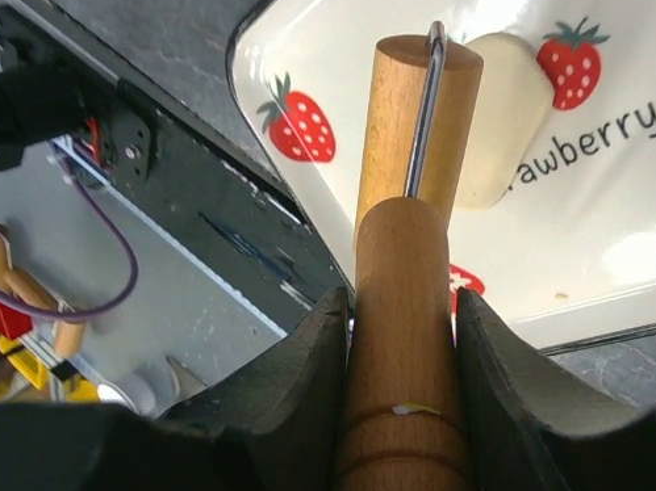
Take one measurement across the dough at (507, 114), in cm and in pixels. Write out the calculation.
True size ≈ 8.5 cm
Edge pixels: (501, 196), (513, 36)
Size in pixels = √((513 − 501)² + (196 − 36)²) = 160 px
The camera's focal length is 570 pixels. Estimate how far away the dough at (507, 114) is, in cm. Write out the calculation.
Distance = focal length × true size / size in pixels = 570 × 8.5 / 160 = 30.3 cm
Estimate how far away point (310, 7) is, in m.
0.332
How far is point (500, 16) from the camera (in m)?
0.280
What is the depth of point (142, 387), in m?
0.674
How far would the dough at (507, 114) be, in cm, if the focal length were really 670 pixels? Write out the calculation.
Distance = focal length × true size / size in pixels = 670 × 8.5 / 160 = 35.6 cm
